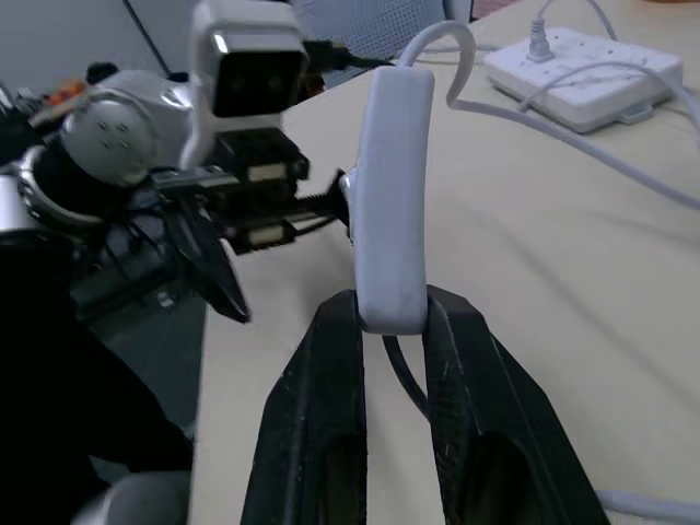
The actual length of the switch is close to 0.059 m.
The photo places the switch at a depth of 0.090 m.
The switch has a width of 0.016 m.
